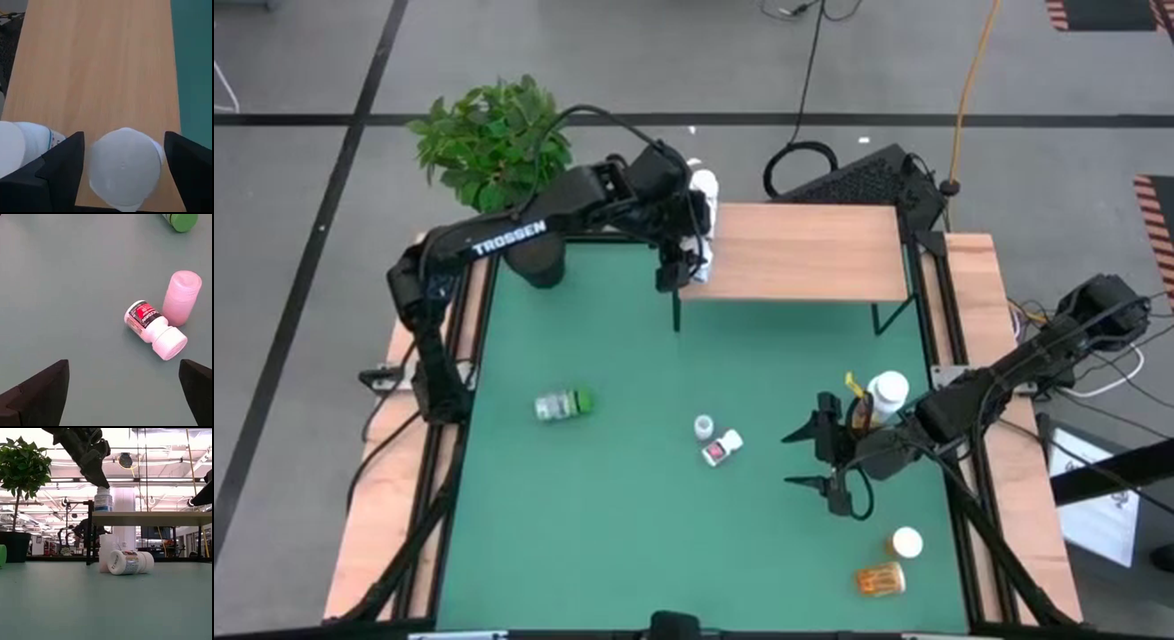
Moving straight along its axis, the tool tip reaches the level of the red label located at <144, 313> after 122 mm.
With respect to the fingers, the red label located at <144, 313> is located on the right.
